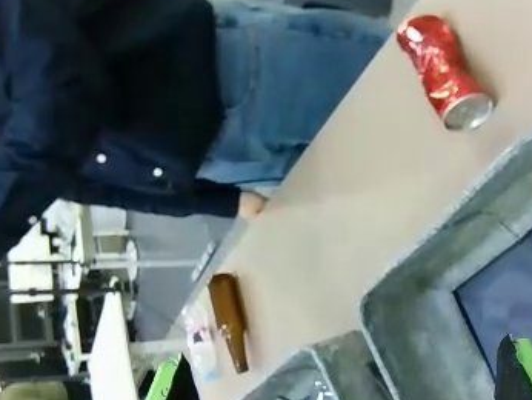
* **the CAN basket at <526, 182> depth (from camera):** 42.4 centimeters
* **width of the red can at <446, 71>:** 5.1 centimeters
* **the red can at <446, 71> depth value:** 51.6 centimeters
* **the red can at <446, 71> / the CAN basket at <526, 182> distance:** 15.3 centimeters
